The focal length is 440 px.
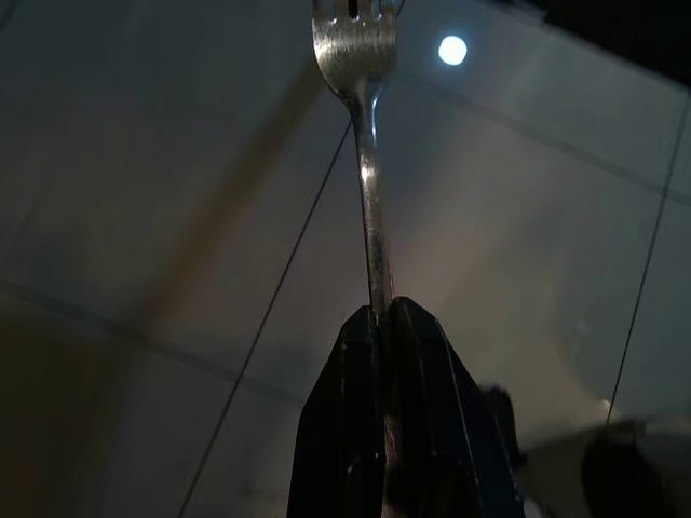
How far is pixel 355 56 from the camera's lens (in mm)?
129

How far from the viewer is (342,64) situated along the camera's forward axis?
0.13m

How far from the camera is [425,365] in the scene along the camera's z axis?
81 mm

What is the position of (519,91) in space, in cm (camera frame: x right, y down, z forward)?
(30.9, -30.8, 79.8)

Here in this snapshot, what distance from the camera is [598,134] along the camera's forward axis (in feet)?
2.60

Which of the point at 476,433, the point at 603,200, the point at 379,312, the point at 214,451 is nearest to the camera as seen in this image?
the point at 476,433

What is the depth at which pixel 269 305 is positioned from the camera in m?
0.64

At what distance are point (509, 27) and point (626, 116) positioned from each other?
0.27m

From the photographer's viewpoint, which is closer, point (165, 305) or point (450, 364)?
point (450, 364)

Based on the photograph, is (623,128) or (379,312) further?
(623,128)

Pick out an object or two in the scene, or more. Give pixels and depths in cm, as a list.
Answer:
- fork [363,130]: 12.4 cm

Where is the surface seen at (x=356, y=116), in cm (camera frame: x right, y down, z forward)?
(0.2, -4.1, 12.5)

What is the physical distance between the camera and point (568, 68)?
81.5 centimetres

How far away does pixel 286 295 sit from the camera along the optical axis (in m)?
0.65

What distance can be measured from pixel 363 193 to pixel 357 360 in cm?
4.8

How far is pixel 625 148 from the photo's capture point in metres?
0.79

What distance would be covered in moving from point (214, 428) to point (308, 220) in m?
0.32

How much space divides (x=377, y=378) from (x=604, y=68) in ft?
3.14
